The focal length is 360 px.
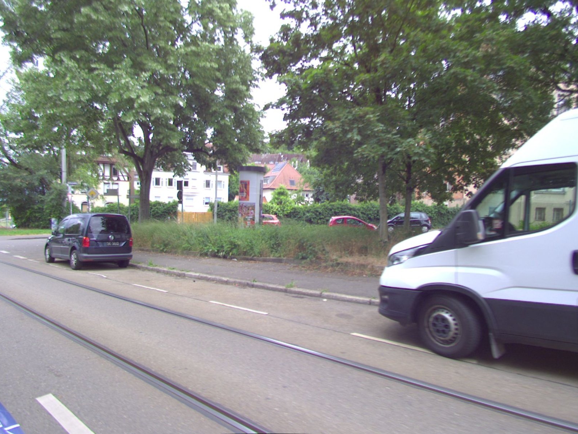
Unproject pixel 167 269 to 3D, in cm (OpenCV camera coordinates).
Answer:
(-379, 159, 1105)

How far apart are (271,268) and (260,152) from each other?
41.1 feet

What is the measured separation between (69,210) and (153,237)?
926 inches

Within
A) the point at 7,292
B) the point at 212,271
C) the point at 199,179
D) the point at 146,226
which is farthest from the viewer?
the point at 199,179

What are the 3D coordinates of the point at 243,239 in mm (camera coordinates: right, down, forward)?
(-1562, 741, 12230)

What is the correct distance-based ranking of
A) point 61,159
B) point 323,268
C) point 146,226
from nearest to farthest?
point 323,268 → point 146,226 → point 61,159

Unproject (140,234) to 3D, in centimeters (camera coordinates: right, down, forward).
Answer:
(-702, 82, 1669)

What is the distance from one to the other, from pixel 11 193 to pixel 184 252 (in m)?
33.0

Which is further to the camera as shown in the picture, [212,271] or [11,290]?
[212,271]

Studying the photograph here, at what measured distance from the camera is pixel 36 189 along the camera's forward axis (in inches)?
1440

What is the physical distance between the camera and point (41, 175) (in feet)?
110

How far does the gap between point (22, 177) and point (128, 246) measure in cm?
2914

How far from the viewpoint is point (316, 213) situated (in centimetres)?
3203

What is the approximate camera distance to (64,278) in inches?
357

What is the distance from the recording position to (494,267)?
375 cm

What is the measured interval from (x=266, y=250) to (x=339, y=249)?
8.03 feet

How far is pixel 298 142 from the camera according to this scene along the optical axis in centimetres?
1155

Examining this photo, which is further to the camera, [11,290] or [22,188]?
[22,188]

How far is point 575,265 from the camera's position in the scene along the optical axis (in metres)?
3.38

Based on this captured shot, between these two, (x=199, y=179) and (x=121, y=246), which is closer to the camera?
(x=121, y=246)

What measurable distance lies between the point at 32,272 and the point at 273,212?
2311 cm

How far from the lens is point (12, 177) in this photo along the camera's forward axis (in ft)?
104

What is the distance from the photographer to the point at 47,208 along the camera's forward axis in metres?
33.4
